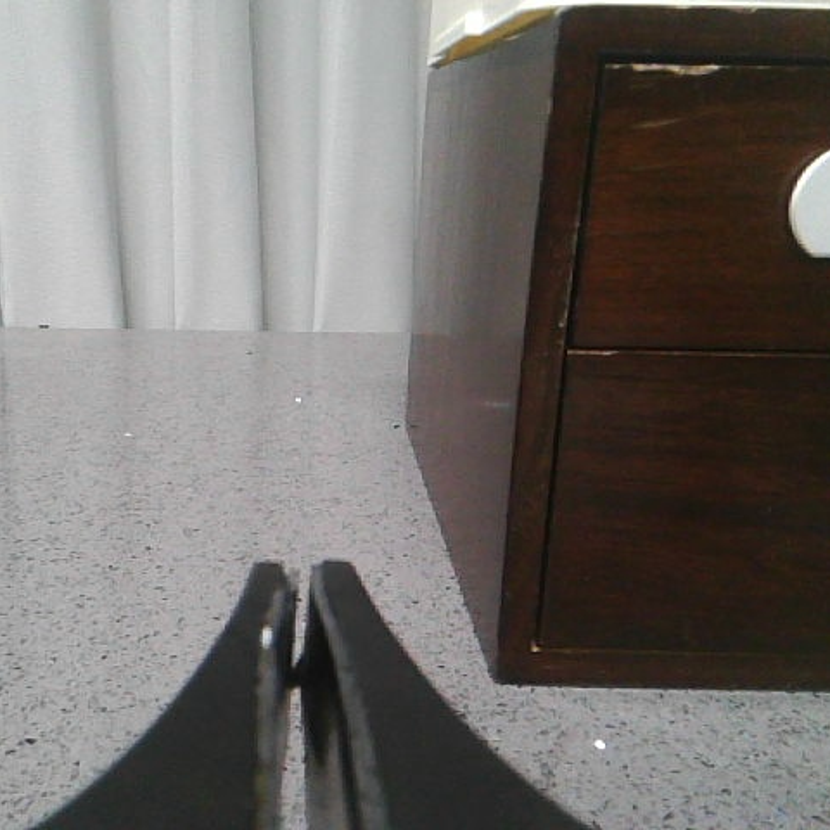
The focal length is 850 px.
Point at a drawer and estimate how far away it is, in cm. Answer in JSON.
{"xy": [690, 258], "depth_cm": 24.5}
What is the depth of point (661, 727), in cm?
26.8
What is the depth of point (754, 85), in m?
0.232
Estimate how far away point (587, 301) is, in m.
0.249
